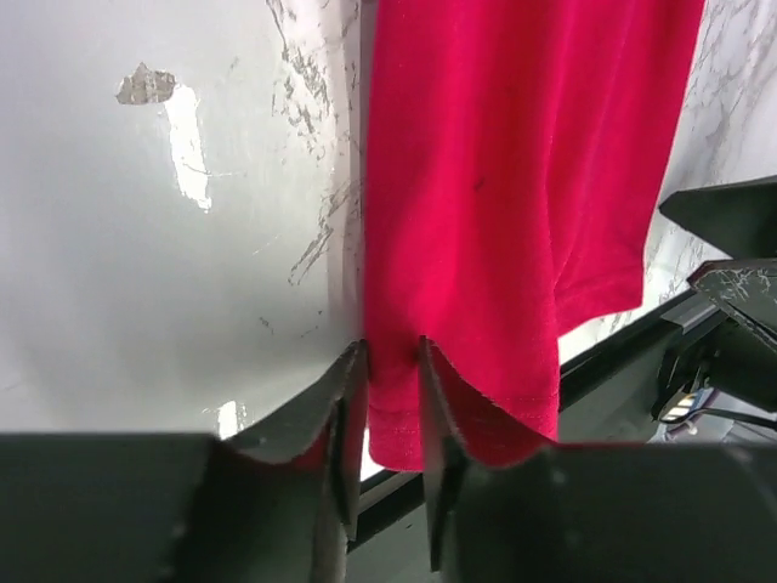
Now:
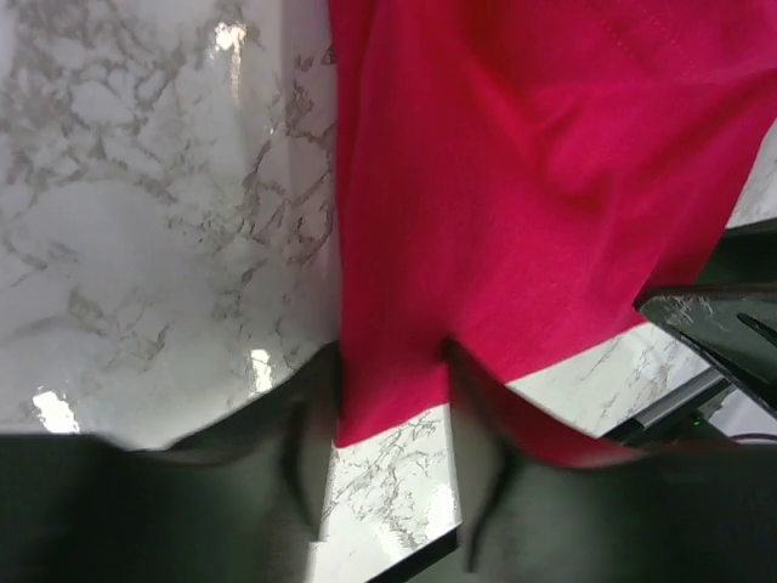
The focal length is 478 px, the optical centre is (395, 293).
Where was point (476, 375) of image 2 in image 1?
on the gripper
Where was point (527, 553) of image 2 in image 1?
on the gripper
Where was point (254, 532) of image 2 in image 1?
on the gripper
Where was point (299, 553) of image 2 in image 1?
on the gripper
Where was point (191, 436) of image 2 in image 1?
on the gripper
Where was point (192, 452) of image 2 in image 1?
on the gripper
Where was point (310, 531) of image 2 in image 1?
on the gripper
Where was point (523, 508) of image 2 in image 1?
on the gripper
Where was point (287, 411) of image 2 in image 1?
on the gripper
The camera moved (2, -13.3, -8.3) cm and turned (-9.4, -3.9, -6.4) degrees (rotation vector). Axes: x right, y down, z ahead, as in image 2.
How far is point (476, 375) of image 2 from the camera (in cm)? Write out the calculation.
Same point in image 1: it moves with the camera, so can't triangulate
Estimated depth ≈ 11.1 cm
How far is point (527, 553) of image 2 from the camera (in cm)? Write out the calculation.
Same point in image 1: it moves with the camera, so can't triangulate
Estimated depth ≈ 6.3 cm
